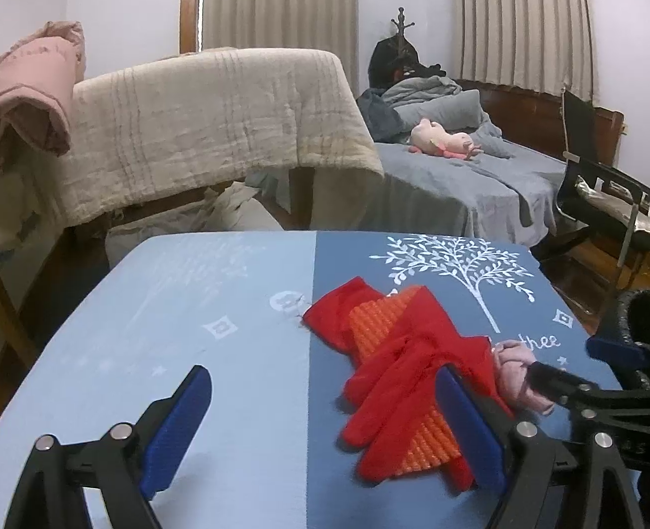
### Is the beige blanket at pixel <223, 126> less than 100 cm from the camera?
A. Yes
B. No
A

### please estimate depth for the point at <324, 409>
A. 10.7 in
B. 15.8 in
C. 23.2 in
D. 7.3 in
D

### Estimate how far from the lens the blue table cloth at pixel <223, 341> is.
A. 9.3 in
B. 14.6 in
A

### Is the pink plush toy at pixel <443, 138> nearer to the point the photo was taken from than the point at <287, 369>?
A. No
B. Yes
A

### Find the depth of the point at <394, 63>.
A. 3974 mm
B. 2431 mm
B

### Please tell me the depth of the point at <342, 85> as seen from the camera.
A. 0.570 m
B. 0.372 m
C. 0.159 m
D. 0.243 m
A

